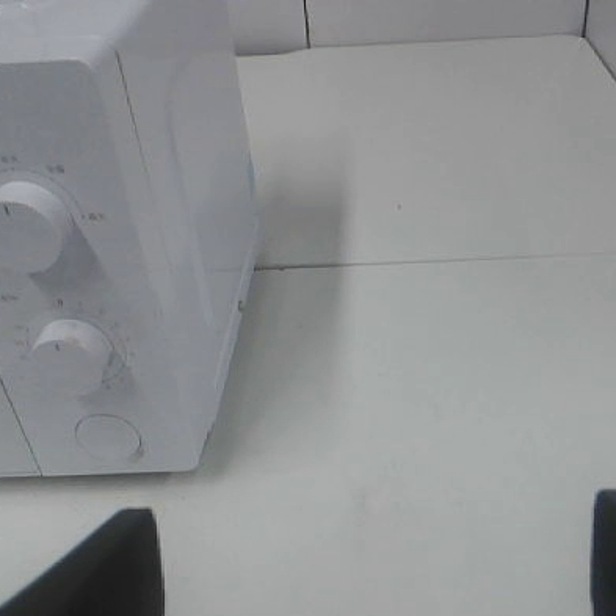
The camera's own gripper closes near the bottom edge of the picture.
Report the depth value at the power knob at 71,353. In centimeters, please.
=> 38.7 cm
How far left or right should I steer the arm to line up with the round button at 25,223 in centimeters?
=> 14.8 cm to the left
The round button at 25,223: still ahead of the fingertips after they advance 10 cm in the direction they face?
=> yes
